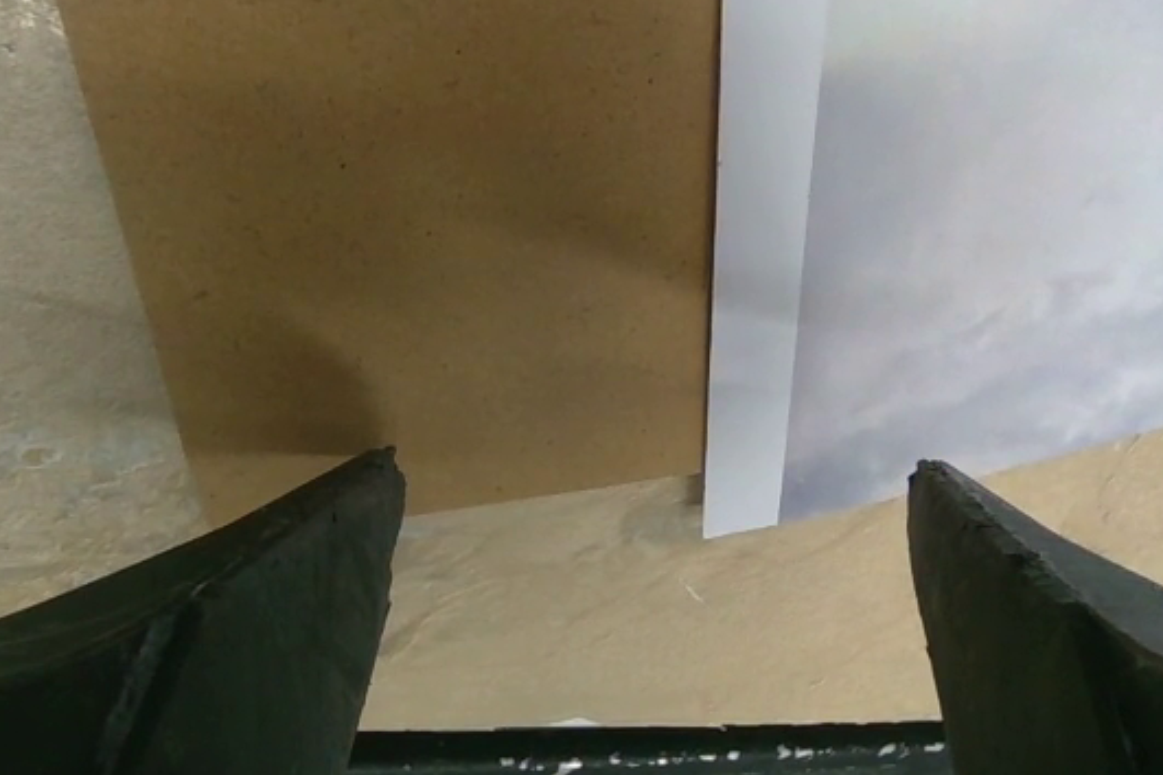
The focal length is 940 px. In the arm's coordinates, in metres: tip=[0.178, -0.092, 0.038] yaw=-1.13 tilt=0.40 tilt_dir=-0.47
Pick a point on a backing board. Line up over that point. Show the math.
Backing board: at (401, 114)
Where the gripper would land: (620, 388)
Offset right in the image ≈ -0.029 m
Offset up in the image ≈ 0.054 m
Image right, in the arm's axes = (cos(yaw), sin(yaw)) = (cos(-1.13), sin(-1.13)) = (0.427, -0.904)
Image up, in the arm's axes = (-sin(yaw), cos(yaw)) = (0.904, 0.427)
Move = offset right × image right + offset up × image up = -0.029 × (0.427, -0.904) + 0.054 × (0.904, 0.427) = (0.036, 0.049) m
New position = tip + move = (0.178, -0.092) + (0.036, 0.049) = (0.214, -0.043) m
Distance to move = √(0.036² + 0.049²) = 0.061 m
Lined up already (within 0.02 m)? 0.061 ≥ 0.02, so no
